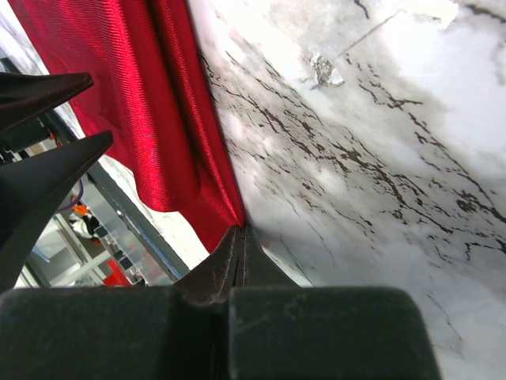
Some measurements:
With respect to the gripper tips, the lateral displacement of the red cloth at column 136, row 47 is 3.3 cm left.
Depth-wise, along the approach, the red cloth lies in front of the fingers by 2.0 cm.
